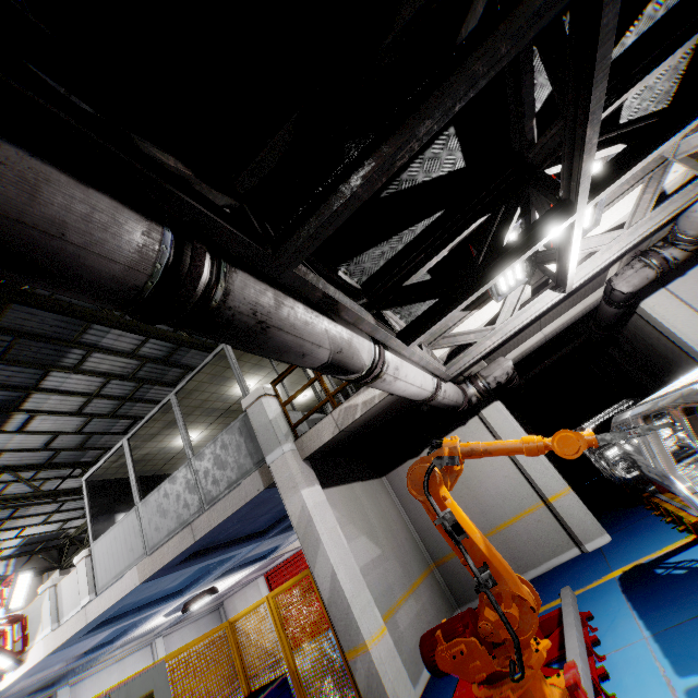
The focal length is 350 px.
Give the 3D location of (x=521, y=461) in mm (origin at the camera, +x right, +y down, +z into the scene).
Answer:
(3757, 2454, 7586)

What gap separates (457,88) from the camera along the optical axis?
1.58m

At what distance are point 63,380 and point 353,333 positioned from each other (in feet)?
32.6

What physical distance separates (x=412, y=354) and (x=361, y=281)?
97 cm

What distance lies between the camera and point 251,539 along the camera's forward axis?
992cm

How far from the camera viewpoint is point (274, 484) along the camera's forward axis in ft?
21.7

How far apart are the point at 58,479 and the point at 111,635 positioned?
18.5 feet

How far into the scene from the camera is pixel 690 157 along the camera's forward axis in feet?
14.7

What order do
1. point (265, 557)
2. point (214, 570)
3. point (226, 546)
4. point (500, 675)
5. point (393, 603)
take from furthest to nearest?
point (265, 557), point (214, 570), point (226, 546), point (393, 603), point (500, 675)

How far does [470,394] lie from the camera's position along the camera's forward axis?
6.89 meters

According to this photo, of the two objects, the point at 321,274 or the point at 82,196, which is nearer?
the point at 82,196

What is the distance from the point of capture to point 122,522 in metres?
8.34

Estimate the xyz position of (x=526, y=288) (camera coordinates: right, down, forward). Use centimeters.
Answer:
(256, -87, 504)

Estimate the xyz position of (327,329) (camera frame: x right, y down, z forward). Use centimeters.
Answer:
(-15, -13, 246)

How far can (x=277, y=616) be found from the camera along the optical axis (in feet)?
18.4

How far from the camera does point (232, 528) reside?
27.7 ft

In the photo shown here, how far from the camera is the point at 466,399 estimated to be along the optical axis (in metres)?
6.61

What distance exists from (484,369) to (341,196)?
19.3 ft

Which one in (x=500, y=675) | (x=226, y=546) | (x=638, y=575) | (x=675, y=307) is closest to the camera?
(x=500, y=675)

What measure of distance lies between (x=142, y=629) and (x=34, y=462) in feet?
25.4

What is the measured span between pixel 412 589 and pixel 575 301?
6865mm

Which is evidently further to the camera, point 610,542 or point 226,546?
point 226,546

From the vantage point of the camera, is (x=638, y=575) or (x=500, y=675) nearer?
(x=500, y=675)
